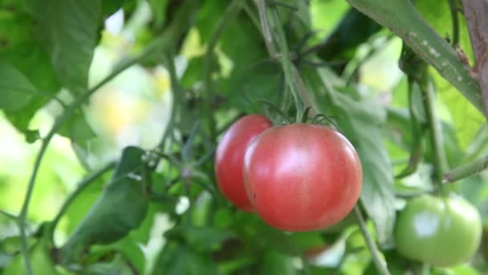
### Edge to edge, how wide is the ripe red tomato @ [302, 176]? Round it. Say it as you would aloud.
Seven centimetres

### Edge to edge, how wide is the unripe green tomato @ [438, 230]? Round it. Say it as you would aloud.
Six centimetres

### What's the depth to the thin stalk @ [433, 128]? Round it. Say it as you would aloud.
Seventy-three centimetres

